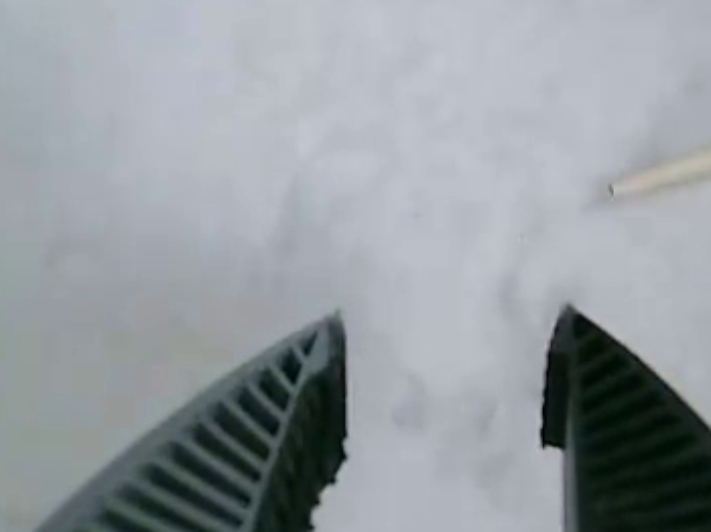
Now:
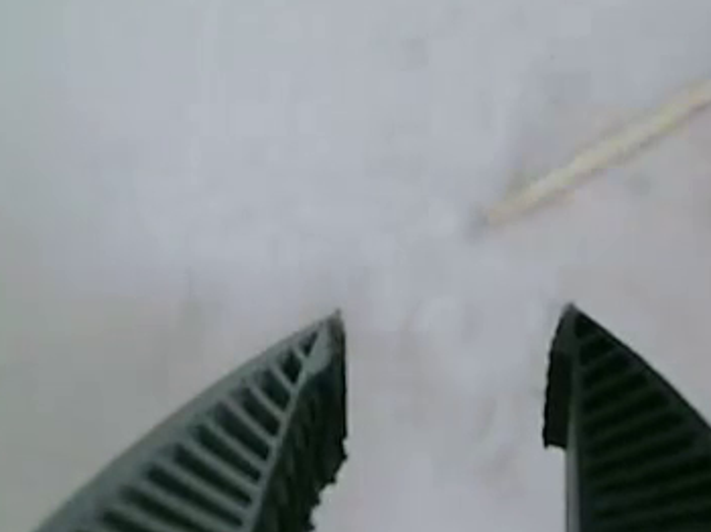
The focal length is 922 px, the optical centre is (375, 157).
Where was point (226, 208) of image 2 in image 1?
[332, 130]
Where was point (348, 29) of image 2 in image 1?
out of view
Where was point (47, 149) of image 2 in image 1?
[154, 30]
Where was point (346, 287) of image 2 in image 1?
[444, 236]
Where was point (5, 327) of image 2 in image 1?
[83, 204]
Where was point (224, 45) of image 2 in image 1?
out of view
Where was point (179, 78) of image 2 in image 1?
out of view
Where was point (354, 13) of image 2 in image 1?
out of view
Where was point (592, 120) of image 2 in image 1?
out of view
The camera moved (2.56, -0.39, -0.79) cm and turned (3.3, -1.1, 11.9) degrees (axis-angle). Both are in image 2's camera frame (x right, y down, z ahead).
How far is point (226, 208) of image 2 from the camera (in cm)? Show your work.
Same point in image 1: (332, 130)
Lens distortion: small
Corrected for the turn = (332, 130) rotated by (-3.3, 1.1, -11.9) degrees = (350, 190)
Shift in x = 350 - 226 = 124 px
Pixels from centre = 350 - 375 = -25 px
Depth = (focal length * move right - pixels from centre * move ahead) / shift = (922 * 2.56 - (-25) * (-0.79)) / 124 = (2360.32 - 19.75) / 124 = 2340.57 / 124 = 18.9 cm
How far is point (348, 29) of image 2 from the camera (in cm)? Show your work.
Same point in image 1: out of view, so can't triangulate
Depth ≈ 19.8 cm
